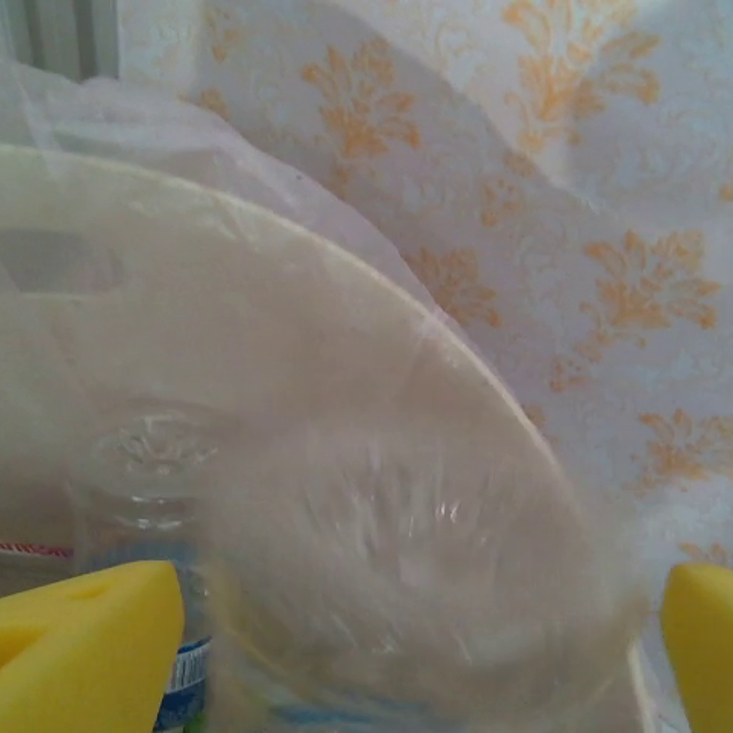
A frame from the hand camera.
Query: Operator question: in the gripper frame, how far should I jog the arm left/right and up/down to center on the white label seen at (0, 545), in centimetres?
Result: left by 17.6, then down by 10.4
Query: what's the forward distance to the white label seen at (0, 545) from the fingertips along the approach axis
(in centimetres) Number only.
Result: 12.1
